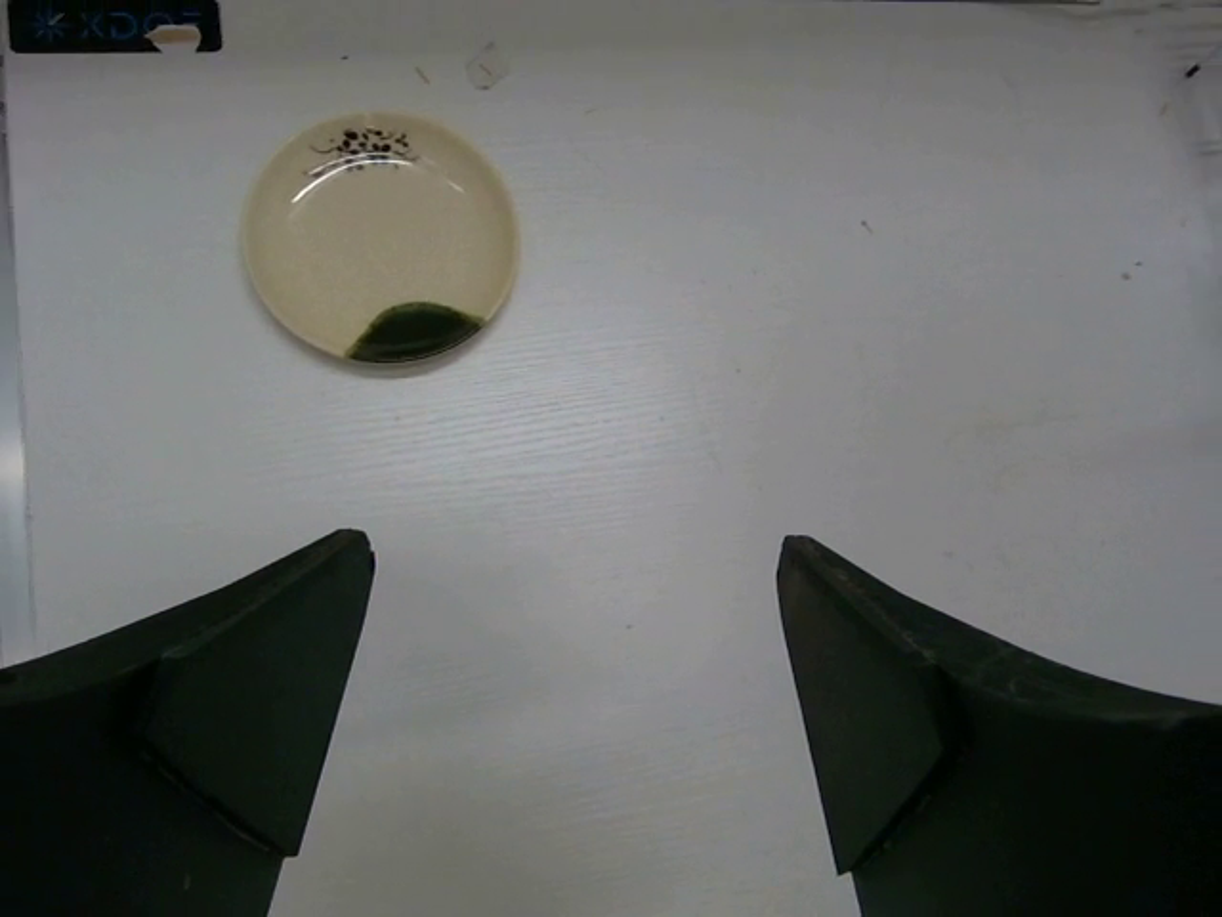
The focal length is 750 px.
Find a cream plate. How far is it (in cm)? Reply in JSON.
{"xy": [379, 228], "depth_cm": 43.1}
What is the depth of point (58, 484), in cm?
38.3
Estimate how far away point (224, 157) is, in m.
0.42
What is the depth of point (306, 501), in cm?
40.5
